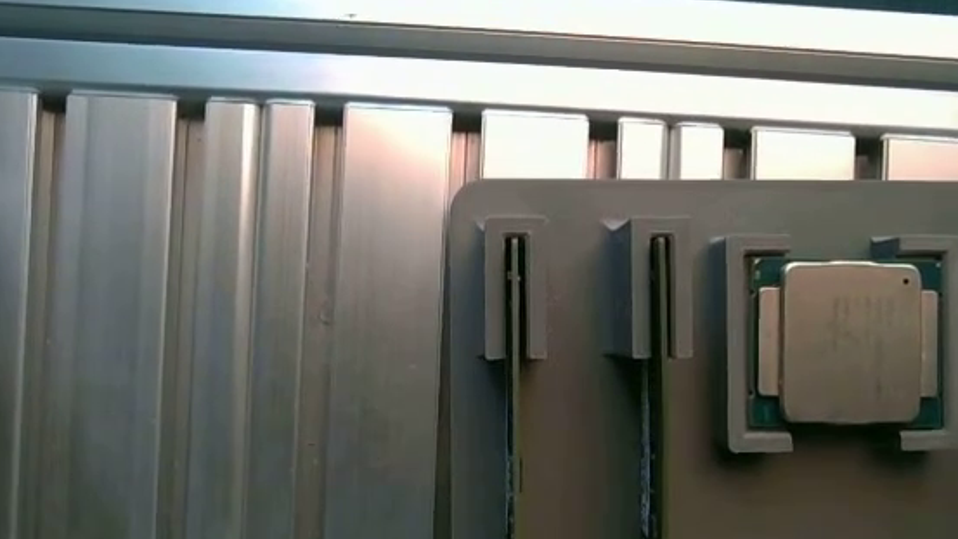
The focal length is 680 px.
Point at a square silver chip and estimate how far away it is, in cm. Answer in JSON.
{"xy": [853, 314], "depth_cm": 17.8}
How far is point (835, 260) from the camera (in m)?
0.19
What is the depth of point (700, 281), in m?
0.19
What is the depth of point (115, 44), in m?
0.20
